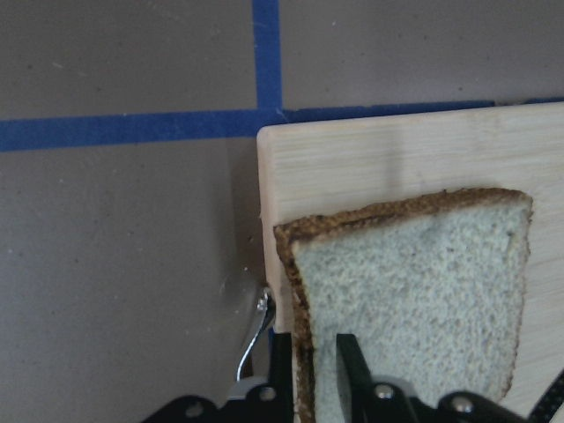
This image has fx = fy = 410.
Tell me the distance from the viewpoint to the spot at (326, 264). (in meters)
0.144 m.
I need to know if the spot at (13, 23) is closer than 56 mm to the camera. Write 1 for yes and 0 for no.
0
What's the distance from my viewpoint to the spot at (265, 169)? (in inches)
5.9 in.
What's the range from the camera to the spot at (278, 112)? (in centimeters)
15.6 cm.
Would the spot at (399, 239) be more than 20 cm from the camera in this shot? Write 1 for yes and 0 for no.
0
